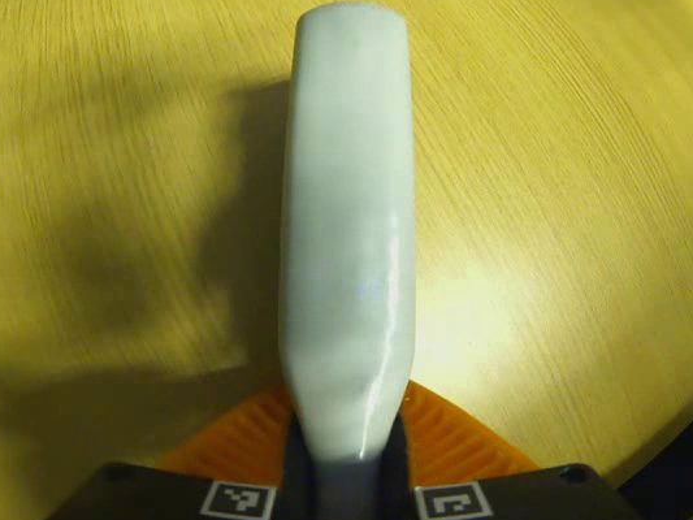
- Quick sanity check: the broom at x=347, y=213 more than 6 cm out from the camera?
- yep
- Tell me if point x=90, y=438 is nearer to the camera than 7 cm.
- nope
- How far from the camera would you say point x=666, y=164 is? In cm, please.
- roughly 18.5 cm
- I need to know: is point x=61, y=445 over 5.5 cm from the camera?
- yep
- depth of point x=194, y=40
In cm, please.
- roughly 15.3 cm
- In the actual world, the broom at x=347, y=213 is how far from point x=25, y=40? In cm, please.
- roughly 20.3 cm
- How far away from the viewer does point x=138, y=42 sit? In cm, please.
- roughly 14.9 cm
